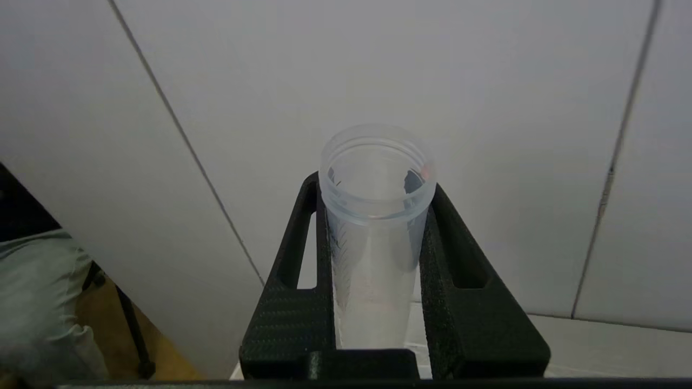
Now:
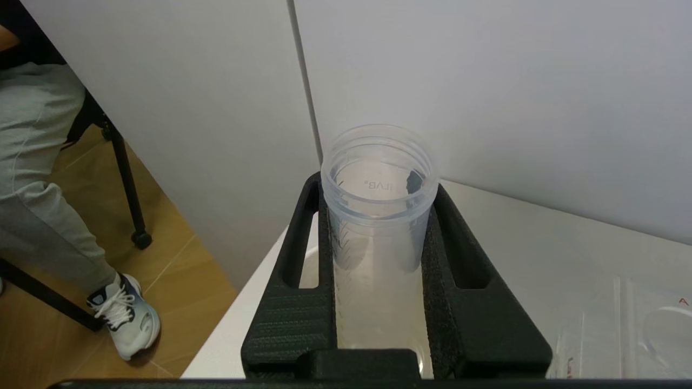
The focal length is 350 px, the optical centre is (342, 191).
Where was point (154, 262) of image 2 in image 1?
out of view
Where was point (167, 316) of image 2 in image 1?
out of view
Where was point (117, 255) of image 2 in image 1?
out of view
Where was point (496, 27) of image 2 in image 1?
hidden
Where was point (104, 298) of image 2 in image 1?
out of view
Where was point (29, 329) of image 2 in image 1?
out of view
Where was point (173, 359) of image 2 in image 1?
out of view
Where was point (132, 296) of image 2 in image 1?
out of view
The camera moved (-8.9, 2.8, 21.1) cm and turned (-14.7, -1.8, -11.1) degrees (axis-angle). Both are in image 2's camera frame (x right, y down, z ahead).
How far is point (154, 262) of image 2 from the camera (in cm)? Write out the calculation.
Match in image 1: out of view, so can't triangulate
Depth by eye ≈ 125.2 cm
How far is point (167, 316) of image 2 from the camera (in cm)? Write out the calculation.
Match in image 1: out of view, so can't triangulate
Depth by eye ≈ 110.9 cm
